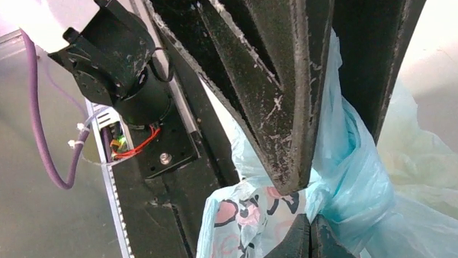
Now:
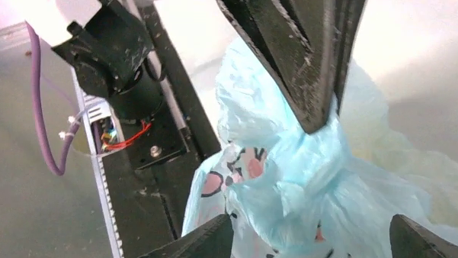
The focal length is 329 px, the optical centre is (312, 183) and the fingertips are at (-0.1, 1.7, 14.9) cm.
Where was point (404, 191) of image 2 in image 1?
[457, 239]
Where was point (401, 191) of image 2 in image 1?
[454, 239]
